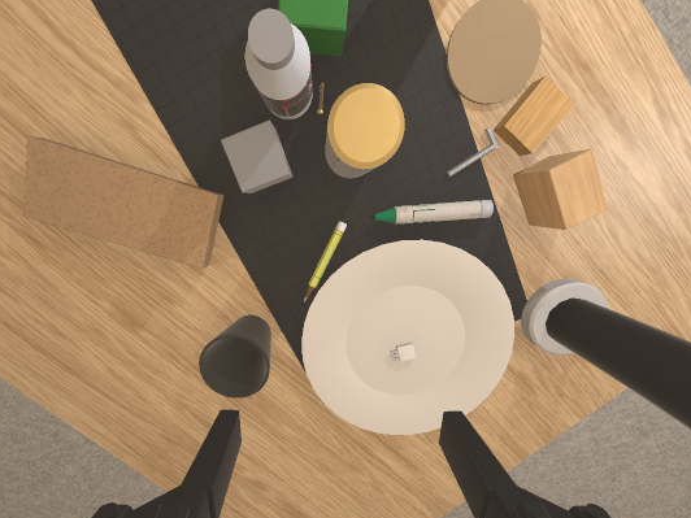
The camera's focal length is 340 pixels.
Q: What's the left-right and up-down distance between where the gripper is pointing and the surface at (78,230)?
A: The sideways and vertical offset from the gripper's axis to the surface at (78,230) is 258mm left and 41mm up.
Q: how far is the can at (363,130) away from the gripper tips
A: From the fingertips, the distance to the can at (363,130) comes to 197mm.
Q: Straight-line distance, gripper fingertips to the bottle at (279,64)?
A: The Euclidean distance from the gripper fingertips to the bottle at (279,64) is 238mm.
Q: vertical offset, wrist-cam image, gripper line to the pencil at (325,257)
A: In the gripper frame, the vertical correction needed to align with the pencil at (325,257) is 10mm up.
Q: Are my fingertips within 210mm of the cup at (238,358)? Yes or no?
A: No.
